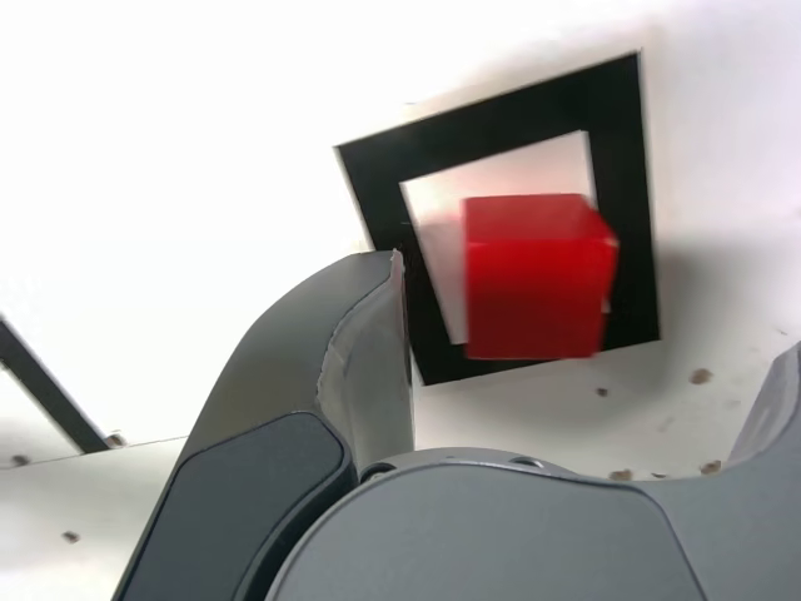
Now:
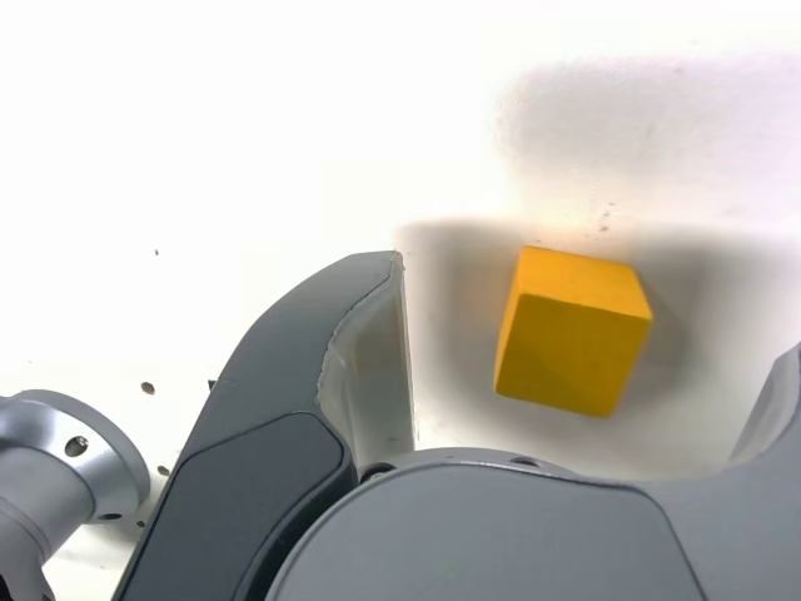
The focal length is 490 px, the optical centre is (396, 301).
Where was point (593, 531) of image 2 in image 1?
on the gripper
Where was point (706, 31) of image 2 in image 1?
out of view
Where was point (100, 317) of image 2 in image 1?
out of view
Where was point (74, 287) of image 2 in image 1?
out of view
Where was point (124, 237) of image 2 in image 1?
out of view
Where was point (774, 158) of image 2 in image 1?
out of view
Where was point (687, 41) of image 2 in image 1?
out of view
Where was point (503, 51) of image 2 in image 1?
out of view
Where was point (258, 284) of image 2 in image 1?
out of view
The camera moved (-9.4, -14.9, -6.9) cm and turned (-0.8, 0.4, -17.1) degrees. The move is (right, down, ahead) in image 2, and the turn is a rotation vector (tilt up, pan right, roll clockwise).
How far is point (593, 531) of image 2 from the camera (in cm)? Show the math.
Match in image 1: it moves with the camera, so can't triangulate
Depth by eye ≈ 5.4 cm
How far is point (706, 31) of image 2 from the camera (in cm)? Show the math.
Match in image 1: out of view, so can't triangulate
Depth by eye ≈ 13.9 cm
